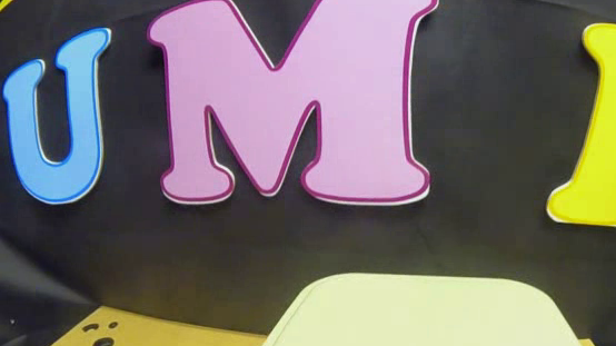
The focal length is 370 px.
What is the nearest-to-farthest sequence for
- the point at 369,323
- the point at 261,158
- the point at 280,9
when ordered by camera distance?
the point at 369,323 < the point at 280,9 < the point at 261,158

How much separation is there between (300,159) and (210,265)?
24.3 cm

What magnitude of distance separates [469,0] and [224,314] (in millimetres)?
628

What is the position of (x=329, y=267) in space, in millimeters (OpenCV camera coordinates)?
(26, 141, 463)

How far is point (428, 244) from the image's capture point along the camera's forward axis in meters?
0.414

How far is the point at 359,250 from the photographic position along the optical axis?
0.441m

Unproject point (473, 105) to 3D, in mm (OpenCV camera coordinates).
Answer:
(168, -88, 347)

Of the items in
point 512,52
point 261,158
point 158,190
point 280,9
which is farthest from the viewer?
point 158,190

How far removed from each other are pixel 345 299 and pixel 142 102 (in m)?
0.385

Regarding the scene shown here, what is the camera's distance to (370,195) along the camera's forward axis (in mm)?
407

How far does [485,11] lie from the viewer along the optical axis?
311 mm

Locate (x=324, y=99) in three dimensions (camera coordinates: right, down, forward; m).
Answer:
(0.014, -0.090, 0.385)

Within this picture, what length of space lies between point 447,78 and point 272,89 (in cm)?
18.8

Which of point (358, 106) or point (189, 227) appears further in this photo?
point (189, 227)

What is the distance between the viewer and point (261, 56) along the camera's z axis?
387 millimetres

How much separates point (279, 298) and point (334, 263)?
12.5cm

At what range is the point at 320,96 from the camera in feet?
1.263

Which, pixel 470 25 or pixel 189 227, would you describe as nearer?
pixel 470 25

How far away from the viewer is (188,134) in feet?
1.439

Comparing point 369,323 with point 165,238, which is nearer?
point 369,323

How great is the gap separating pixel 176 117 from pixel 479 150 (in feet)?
1.204

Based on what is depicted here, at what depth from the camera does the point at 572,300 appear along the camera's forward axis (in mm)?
386

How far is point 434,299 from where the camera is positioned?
0.794ft
